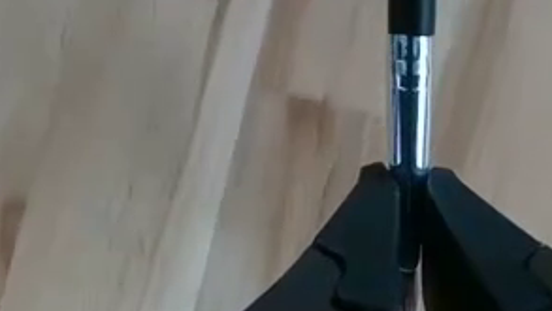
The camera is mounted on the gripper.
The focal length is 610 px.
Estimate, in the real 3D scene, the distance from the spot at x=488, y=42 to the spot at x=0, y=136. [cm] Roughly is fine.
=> 12 cm
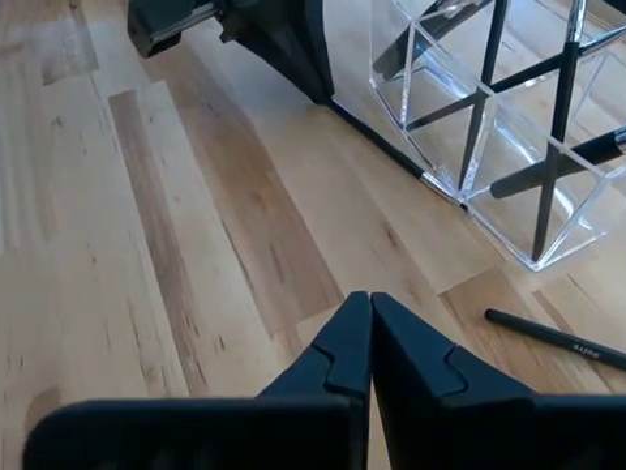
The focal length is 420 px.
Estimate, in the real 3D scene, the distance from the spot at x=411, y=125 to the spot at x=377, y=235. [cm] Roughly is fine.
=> 9 cm
